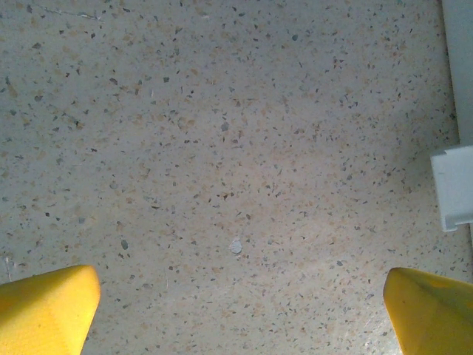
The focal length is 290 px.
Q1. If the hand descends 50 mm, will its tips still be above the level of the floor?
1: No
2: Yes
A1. 2

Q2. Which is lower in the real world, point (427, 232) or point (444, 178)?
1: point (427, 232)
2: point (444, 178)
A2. 1

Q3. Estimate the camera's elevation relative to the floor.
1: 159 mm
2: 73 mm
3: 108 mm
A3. 1

